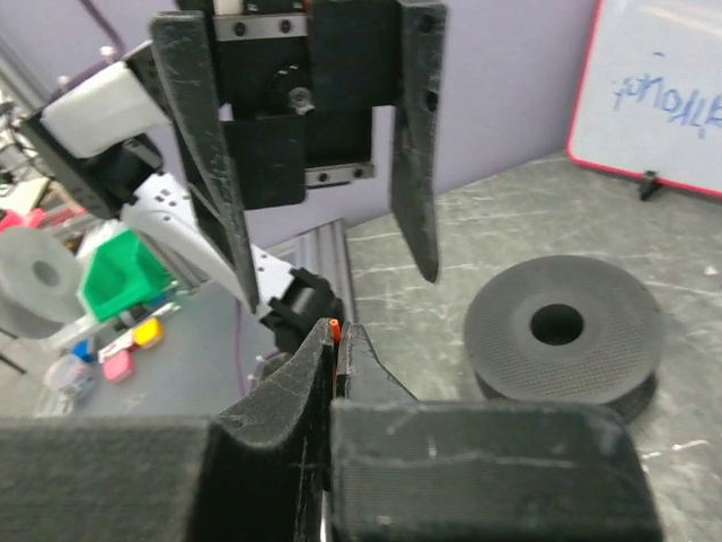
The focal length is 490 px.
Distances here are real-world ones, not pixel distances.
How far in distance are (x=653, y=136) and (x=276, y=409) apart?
735mm

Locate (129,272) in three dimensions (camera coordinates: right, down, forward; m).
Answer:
(-0.450, 0.003, 0.949)

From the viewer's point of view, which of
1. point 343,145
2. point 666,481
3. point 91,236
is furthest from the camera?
point 91,236

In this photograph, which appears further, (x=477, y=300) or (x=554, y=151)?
(x=554, y=151)

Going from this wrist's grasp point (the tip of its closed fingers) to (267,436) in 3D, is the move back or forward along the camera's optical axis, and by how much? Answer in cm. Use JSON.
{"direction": "back", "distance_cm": 10.7}

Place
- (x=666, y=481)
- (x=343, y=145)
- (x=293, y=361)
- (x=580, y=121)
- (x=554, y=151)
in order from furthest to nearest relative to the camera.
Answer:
(x=554, y=151) → (x=580, y=121) → (x=666, y=481) → (x=343, y=145) → (x=293, y=361)

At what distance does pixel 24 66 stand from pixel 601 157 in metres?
0.81

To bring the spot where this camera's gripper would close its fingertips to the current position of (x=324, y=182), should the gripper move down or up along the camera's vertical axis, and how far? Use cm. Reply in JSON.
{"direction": "up", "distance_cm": 6.6}

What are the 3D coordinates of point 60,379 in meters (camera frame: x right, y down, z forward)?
(-0.498, 0.180, 0.807)

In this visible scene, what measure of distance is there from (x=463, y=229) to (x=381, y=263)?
0.454ft

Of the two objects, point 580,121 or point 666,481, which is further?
point 580,121

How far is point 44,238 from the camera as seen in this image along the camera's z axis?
919 millimetres

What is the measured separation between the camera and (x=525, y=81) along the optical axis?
756mm

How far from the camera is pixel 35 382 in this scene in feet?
7.24

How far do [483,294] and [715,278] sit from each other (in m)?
0.27

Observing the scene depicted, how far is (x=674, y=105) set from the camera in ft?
2.06

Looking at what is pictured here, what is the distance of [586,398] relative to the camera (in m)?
0.46

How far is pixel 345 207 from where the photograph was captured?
2.892 feet

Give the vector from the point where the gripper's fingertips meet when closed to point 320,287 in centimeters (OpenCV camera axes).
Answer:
(-4.4, 0.2, 44.9)

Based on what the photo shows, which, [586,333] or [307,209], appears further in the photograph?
[307,209]

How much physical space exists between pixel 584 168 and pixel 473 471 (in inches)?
32.61

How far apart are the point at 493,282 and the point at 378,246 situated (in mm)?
268

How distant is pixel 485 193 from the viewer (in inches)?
31.79

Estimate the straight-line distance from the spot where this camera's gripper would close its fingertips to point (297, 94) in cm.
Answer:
13.6

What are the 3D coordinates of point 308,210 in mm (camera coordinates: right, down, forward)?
(-94, -109, 882)

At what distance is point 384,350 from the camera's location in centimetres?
66.4

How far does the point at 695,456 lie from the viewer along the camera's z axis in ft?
1.47
